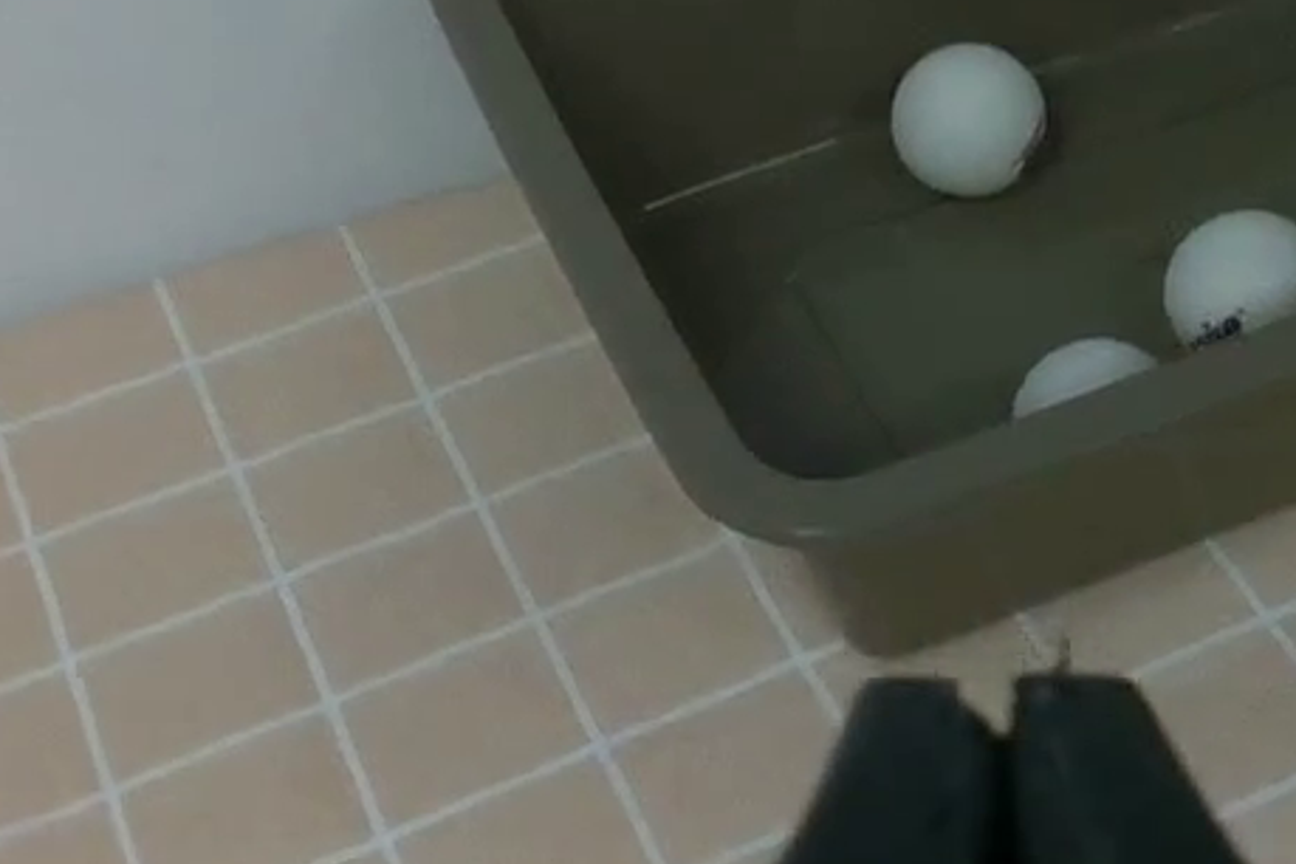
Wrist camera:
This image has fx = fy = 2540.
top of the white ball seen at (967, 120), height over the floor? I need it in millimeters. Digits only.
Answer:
44
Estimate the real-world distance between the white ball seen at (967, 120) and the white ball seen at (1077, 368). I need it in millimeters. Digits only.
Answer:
96
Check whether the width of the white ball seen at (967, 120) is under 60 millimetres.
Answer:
Yes
